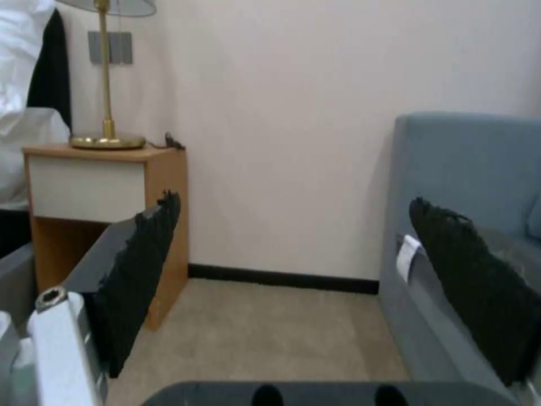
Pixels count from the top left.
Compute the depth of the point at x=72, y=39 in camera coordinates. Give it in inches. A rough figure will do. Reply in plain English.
I'd say 43 inches.
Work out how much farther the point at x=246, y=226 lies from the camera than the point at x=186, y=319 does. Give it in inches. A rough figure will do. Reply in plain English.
Roughly 8 inches farther from the camera.
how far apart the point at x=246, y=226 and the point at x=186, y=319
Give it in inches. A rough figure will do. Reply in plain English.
Best guess: 14 inches.
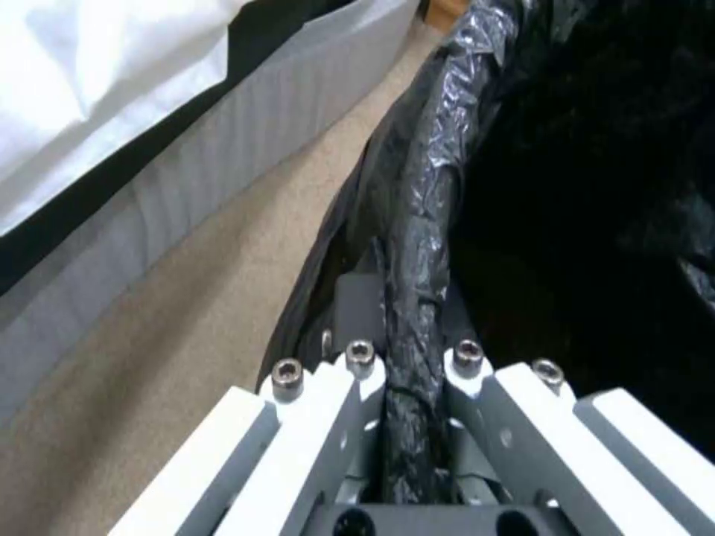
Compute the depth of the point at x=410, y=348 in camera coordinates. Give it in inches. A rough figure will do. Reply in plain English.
I'd say 4 inches.
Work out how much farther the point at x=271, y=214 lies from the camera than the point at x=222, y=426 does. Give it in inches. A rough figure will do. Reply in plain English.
Roughly 23 inches farther from the camera.
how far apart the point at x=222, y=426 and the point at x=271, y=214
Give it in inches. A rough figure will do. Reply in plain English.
Best guess: 23 inches.
